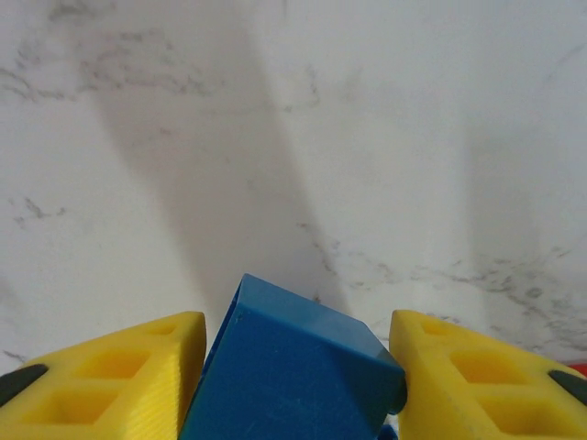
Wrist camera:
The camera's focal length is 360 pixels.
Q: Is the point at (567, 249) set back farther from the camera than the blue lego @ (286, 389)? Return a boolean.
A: true
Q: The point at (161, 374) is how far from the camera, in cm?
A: Approximately 6.4 centimetres.
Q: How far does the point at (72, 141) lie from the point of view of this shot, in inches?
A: The point at (72, 141) sits about 4.3 inches away.
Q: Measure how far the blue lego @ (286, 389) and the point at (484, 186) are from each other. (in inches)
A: approx 3.8 inches
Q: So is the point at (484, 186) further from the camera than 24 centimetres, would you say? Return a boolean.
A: false
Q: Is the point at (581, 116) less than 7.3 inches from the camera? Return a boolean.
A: true
